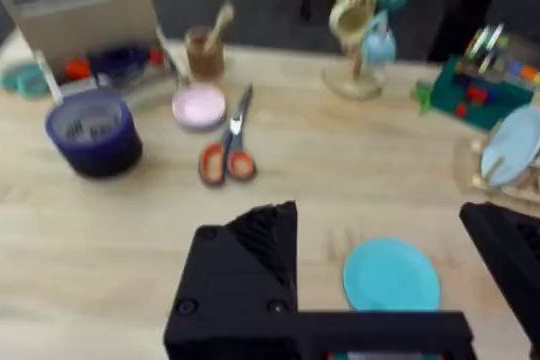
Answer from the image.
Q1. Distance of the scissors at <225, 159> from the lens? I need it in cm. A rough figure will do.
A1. Around 51 cm.

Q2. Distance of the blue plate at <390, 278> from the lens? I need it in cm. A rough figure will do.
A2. Around 44 cm.

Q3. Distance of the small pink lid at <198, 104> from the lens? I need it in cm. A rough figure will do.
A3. Around 56 cm.

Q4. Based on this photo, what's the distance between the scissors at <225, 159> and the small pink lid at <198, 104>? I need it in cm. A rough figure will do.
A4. Around 12 cm.

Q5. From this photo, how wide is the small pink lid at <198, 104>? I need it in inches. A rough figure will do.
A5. Around 3 in.

